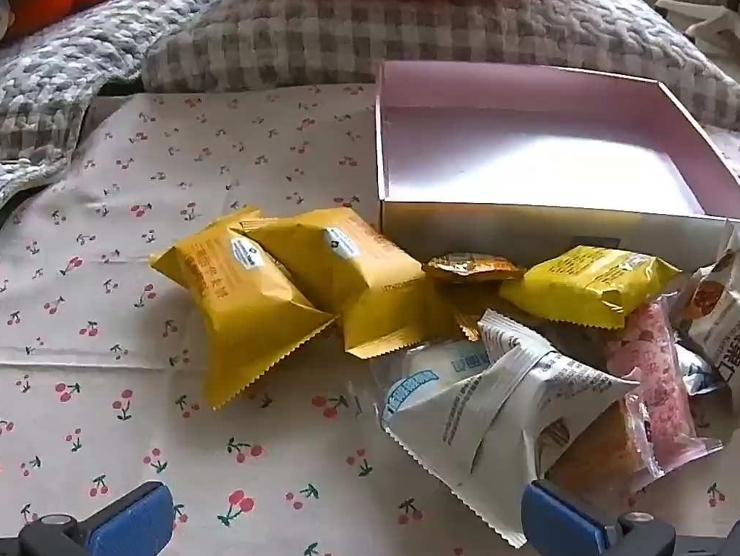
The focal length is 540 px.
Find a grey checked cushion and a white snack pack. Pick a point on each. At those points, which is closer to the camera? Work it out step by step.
Grey checked cushion: at (268, 33), depth ≈ 43.1 cm
White snack pack: at (490, 431), depth ≈ 21.4 cm
Compare the depths: 21.4 < 43.1
Answer: white snack pack
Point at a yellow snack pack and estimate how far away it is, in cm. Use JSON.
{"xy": [256, 313], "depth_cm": 26.1}
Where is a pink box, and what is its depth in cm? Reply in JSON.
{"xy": [518, 161], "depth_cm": 38.5}
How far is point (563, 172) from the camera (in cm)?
37.8
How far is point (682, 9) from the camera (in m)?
1.376
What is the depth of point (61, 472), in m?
0.252
